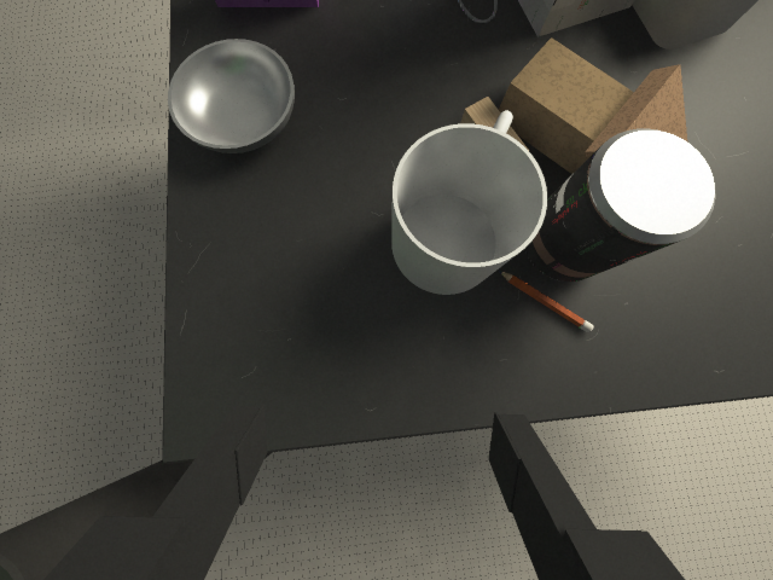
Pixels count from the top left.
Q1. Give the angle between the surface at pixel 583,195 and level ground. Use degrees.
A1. 90

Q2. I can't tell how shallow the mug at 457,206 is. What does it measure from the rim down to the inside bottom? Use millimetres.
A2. 93

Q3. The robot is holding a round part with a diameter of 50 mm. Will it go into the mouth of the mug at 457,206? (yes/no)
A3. yes

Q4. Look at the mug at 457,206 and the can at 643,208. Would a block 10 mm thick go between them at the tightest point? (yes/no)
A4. yes

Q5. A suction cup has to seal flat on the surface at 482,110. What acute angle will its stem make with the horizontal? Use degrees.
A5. 90

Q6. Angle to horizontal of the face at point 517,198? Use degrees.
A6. 90

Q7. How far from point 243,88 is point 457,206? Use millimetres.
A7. 237

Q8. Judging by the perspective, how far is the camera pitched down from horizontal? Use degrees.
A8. 79

